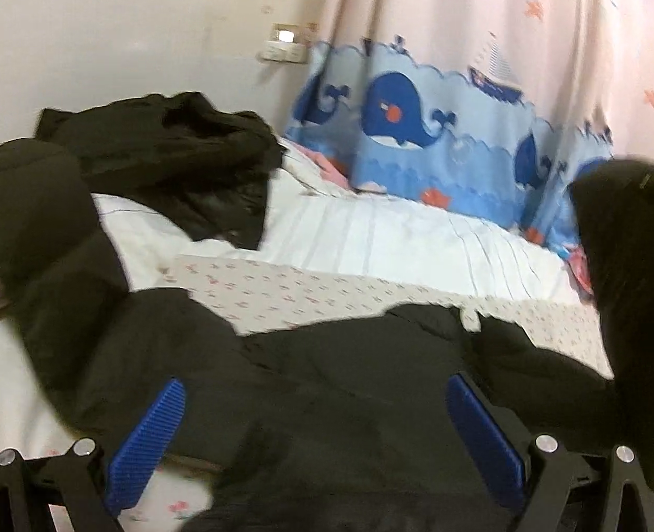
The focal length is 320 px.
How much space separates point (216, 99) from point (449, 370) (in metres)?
1.15

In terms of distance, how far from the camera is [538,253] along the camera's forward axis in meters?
0.80

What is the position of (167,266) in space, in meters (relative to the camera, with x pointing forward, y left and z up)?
(0.437, 0.236, 0.002)

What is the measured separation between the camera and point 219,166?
1.788 ft

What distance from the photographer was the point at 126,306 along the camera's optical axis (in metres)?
0.26

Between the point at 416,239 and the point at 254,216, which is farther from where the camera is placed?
the point at 416,239

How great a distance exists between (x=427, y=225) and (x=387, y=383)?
1.944 feet

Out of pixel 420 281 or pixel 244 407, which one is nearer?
pixel 244 407

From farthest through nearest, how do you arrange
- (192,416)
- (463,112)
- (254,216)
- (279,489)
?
(463,112), (254,216), (192,416), (279,489)

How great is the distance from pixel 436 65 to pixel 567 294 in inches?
30.27

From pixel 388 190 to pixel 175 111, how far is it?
0.65 meters

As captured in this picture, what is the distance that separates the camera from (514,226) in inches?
39.93

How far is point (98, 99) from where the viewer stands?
0.94 metres

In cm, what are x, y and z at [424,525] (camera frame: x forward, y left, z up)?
(15.5, -6.8, -17.1)

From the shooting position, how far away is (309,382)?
0.30m

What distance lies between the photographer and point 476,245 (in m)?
0.77

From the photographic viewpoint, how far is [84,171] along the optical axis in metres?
0.41

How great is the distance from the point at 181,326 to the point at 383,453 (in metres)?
0.21

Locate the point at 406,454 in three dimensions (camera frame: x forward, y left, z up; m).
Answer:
(0.235, -0.070, -0.159)

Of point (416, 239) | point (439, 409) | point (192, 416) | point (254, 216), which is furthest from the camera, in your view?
point (416, 239)

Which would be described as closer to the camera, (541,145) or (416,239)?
(416,239)

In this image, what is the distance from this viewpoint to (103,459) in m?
0.06

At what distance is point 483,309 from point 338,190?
1.686ft
